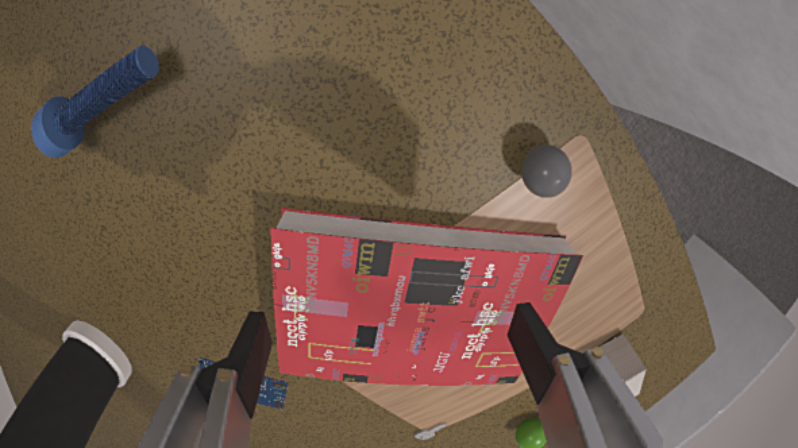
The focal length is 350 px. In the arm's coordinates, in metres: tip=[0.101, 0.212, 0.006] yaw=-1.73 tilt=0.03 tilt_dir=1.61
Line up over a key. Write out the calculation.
Key: at (428, 432)
Spot straight below the gripper: (388, 256)
Offset right in the image ≈ 0.050 m
Offset up in the image ≈ -0.251 m
Image right, in the arm's axes = (cos(yaw), sin(yaw)) = (cos(-1.73), sin(-1.73)) = (-0.159, -0.987)
Image up, in the arm's axes = (-sin(yaw), cos(yaw)) = (0.987, -0.159)
Move = offset right × image right + offset up × image up = 0.050 × (-0.159, -0.987) + (-0.251) × (0.987, -0.159) = (-0.256, -0.009) m
Goal = tip + move = (0.101, 0.212) + (-0.256, -0.009) = (-0.155, 0.203) m
Distance to move = √((-0.256)² + (-0.009)²) = 0.256 m
Lined up before moving (within 0.02 m)? 0.256 ≥ 0.02, so no
